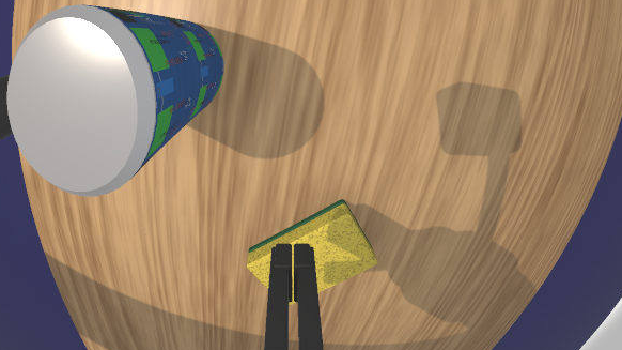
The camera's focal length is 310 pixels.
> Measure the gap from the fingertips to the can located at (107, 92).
Approx. 0.111 m
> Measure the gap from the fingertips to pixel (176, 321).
Approx. 0.223 m
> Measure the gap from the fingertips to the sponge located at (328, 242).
Approx. 0.078 m
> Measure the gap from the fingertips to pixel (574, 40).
Approx. 0.309 m
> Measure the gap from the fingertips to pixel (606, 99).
Approx. 0.364 m
